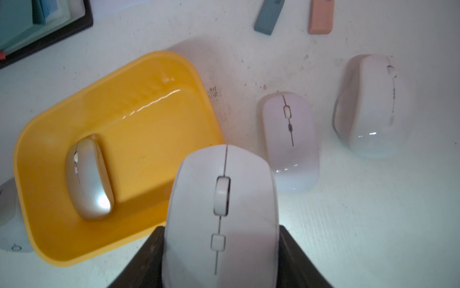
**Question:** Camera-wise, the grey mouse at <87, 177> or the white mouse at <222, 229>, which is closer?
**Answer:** the white mouse

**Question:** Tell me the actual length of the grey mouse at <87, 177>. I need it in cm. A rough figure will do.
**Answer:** 11cm

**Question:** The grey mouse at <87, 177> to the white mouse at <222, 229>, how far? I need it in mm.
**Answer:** 244mm

